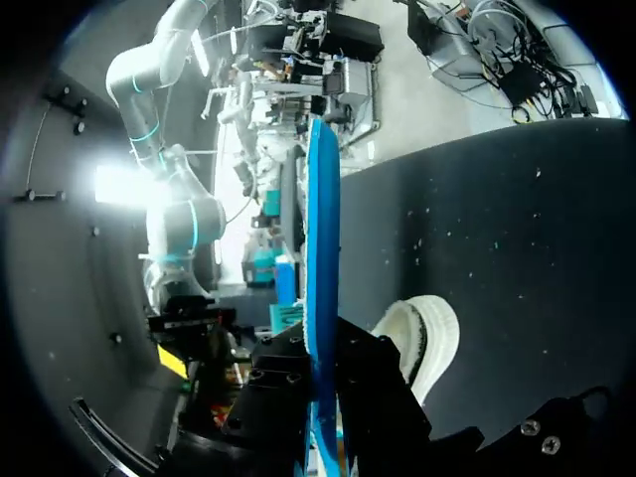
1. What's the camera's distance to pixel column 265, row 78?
58.8 inches, roughly.
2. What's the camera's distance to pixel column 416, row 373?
5.8 inches, roughly.
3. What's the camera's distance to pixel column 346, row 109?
74.9 inches, roughly.
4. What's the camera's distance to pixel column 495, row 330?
4.5 inches, roughly.
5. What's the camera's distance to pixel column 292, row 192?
52.0 inches, roughly.
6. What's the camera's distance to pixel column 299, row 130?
127.1 inches, roughly.
